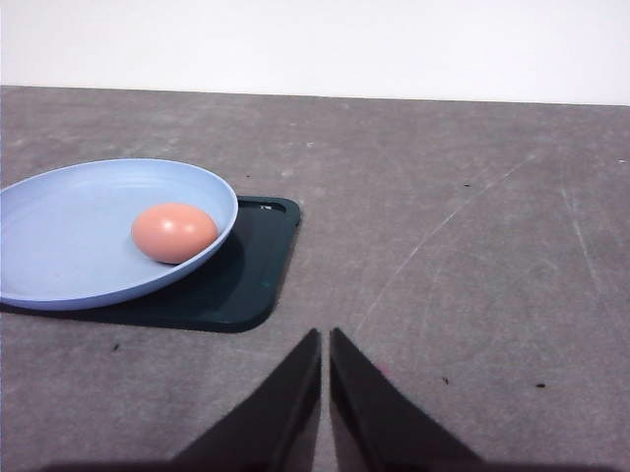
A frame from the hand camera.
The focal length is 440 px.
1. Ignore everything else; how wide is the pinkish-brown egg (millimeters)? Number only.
49
